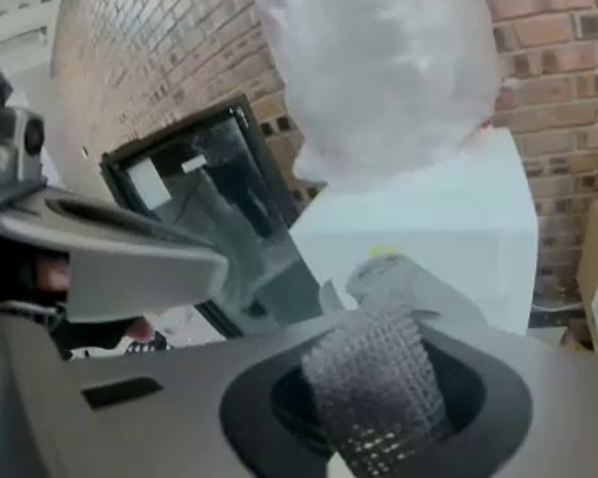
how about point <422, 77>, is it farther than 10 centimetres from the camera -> Yes.
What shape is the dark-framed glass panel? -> Roughly rectangular
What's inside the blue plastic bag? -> The bag is clear or whitish, not blue.
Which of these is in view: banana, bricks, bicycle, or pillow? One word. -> Bricks
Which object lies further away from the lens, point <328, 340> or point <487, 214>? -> Point <487, 214>.
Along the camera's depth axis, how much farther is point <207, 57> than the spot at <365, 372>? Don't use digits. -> Fifty-nine centimetres.
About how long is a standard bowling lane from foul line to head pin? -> It is about 60 feet, or roughly 18.3 metres, long.
